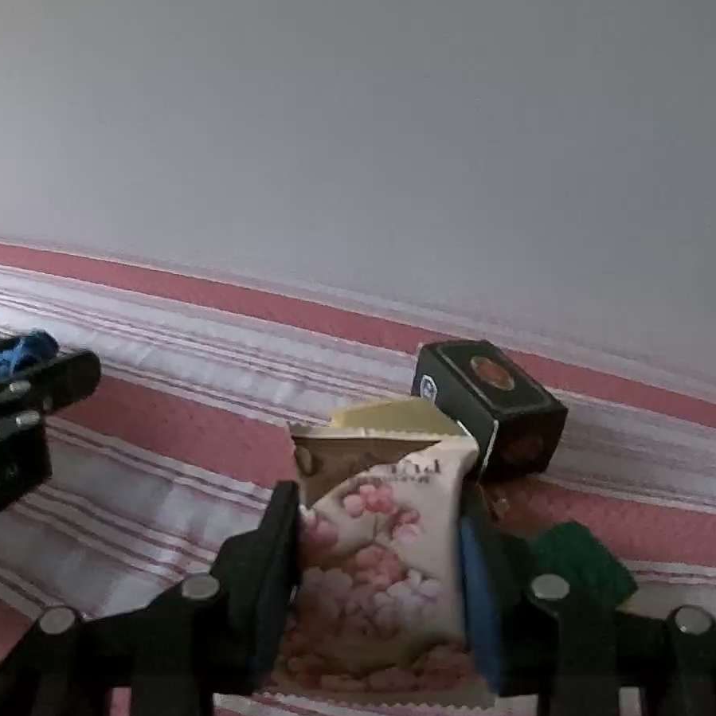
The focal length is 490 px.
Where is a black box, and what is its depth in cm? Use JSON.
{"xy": [515, 423], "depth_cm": 25.6}
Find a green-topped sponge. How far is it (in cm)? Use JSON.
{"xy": [569, 552], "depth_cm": 20.6}
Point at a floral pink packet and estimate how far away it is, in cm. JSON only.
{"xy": [374, 620], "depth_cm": 9.1}
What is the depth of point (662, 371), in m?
0.45
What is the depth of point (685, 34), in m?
0.29
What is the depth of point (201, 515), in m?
0.23
